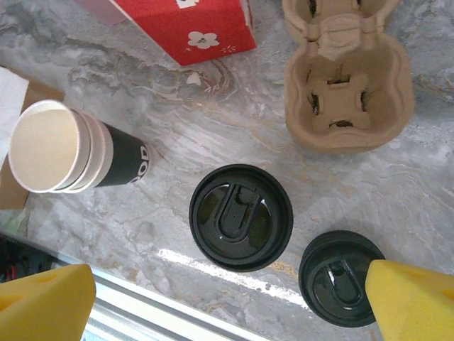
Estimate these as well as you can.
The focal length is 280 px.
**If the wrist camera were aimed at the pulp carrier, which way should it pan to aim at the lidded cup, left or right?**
Left

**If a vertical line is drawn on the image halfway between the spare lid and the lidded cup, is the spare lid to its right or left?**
Right

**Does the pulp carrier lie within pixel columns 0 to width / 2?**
No

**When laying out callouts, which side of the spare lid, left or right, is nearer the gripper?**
Left

